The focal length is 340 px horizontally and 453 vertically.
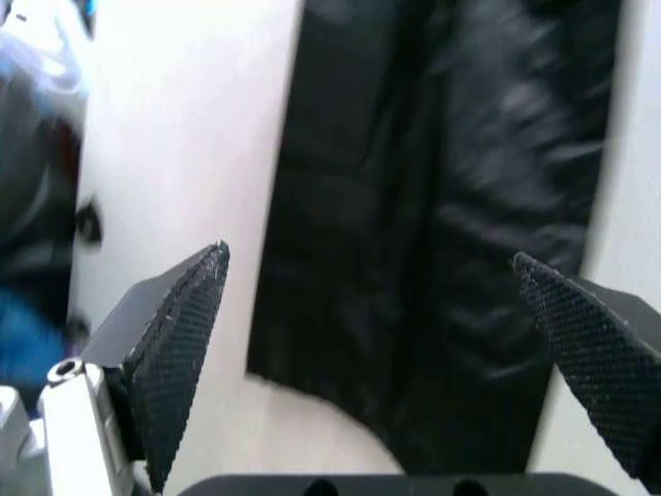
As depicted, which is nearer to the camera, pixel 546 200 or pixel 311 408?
pixel 546 200

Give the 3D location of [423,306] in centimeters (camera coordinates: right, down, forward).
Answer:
(10.0, 4.4, 34.5)

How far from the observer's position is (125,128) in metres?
0.534

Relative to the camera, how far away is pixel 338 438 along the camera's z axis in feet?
1.382

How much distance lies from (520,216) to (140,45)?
547mm

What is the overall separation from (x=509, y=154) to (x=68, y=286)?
0.706 m

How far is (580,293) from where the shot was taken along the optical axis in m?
0.091

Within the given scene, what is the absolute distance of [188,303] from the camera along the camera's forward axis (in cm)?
8.9

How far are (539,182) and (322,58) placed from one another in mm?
213

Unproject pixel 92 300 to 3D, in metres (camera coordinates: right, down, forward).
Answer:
(-0.409, 0.066, 0.586)

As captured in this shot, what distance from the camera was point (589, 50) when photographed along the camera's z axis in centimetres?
28.9

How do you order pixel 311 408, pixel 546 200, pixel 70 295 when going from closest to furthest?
1. pixel 546 200
2. pixel 311 408
3. pixel 70 295

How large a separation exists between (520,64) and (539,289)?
246 millimetres

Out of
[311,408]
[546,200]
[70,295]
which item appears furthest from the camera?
[70,295]

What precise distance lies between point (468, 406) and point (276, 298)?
0.706 ft

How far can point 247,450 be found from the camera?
1.560ft

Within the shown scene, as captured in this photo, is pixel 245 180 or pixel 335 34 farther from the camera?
pixel 245 180

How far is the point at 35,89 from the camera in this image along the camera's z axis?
1.735ft

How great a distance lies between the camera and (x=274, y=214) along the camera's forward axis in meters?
0.352

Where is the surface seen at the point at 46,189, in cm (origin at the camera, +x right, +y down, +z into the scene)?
(-43.8, -7.0, 52.6)

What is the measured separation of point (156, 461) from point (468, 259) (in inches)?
11.88

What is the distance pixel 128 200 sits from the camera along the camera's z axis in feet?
1.770

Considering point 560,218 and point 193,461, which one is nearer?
point 560,218
